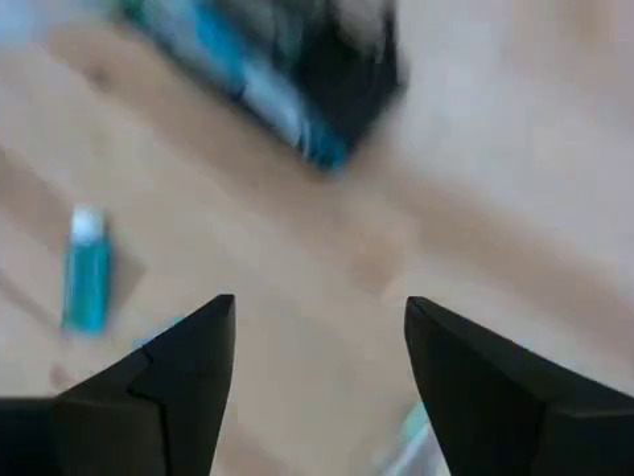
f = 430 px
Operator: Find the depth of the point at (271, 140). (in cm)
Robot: ~29.0 cm
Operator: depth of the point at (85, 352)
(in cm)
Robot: ~32.4 cm
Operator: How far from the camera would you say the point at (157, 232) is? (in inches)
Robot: ~12.2 in
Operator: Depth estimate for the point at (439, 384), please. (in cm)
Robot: ~8.9 cm
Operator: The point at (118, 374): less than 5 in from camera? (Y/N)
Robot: Y
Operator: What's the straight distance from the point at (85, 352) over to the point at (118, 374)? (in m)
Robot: ~0.310 m
